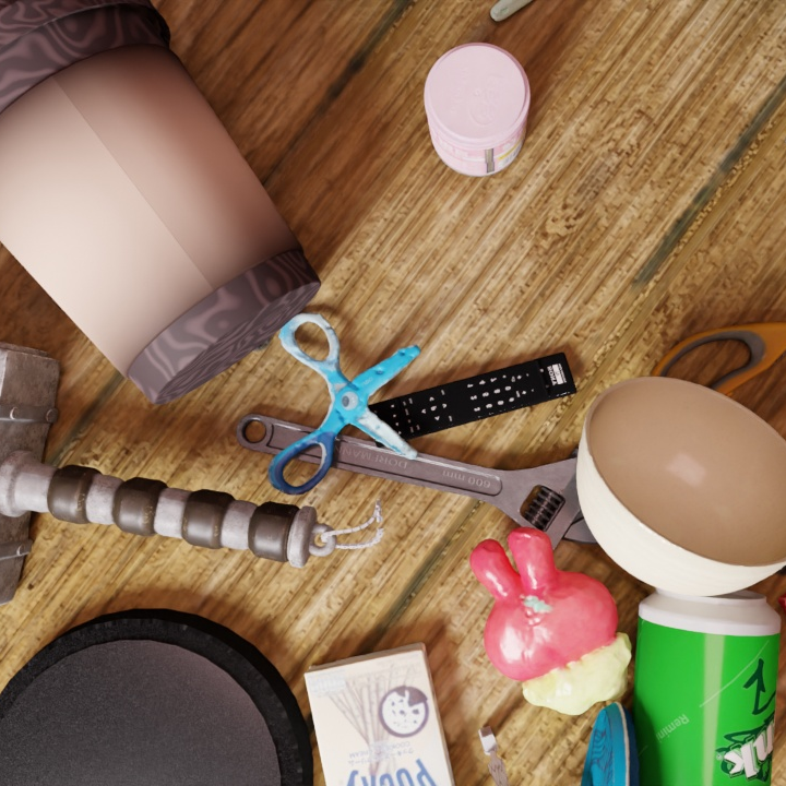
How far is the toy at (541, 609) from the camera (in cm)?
65.5
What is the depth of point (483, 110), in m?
0.62
